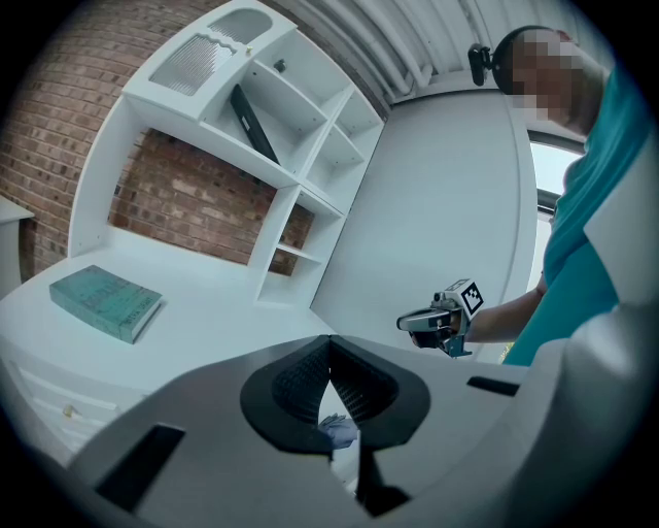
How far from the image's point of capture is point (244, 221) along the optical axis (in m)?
0.733

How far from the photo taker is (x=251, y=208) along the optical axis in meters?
0.736

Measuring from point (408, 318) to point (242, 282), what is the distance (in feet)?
2.379

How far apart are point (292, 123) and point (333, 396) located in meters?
1.098

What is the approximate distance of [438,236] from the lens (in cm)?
72.5

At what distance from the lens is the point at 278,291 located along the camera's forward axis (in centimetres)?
78.6

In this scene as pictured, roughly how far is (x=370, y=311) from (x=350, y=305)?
0.145 meters

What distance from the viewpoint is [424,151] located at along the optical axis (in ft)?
2.813

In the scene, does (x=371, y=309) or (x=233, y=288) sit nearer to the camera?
(x=233, y=288)

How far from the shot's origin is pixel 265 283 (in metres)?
0.818

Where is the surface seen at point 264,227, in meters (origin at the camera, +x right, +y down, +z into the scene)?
(-0.297, -0.163, 0.688)

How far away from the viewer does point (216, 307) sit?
0.432 m

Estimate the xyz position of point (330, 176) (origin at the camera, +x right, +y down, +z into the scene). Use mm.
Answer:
(14, -528, 889)

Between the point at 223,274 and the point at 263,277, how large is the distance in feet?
0.880

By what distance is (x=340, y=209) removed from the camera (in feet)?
2.360

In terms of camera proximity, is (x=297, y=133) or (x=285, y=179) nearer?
(x=285, y=179)

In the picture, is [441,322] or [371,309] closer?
[441,322]

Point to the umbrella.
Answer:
(337, 427)
